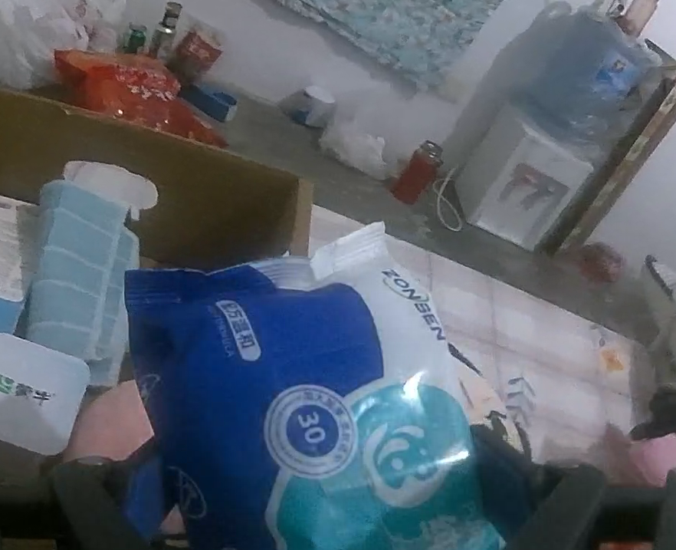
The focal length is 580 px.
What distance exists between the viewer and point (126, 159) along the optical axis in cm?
40.3

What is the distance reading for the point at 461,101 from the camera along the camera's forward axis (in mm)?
1769

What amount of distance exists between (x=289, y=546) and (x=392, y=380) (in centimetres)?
3.7

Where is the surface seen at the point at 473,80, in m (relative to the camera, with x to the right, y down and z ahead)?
(0.434, -0.624, 1.726)

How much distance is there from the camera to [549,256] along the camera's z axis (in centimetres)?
184.9

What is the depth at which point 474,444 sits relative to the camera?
111 millimetres

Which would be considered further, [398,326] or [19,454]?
[19,454]

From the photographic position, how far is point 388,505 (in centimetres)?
10.1

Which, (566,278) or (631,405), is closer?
(631,405)

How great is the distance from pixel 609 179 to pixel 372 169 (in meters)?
0.77

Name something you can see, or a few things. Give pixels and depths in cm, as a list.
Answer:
- small white plastic tub [21,396]: 24.3 cm
- pale blue quilted pouch [83,267]: 35.4 cm

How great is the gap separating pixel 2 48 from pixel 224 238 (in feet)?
3.92

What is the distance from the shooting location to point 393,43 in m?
1.66

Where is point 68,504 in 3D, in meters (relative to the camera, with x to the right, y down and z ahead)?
(-0.042, 0.035, 0.076)

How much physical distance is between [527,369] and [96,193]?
418 millimetres

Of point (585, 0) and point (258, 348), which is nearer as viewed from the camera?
point (258, 348)

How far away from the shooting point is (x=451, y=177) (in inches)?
74.95

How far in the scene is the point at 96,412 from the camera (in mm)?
256
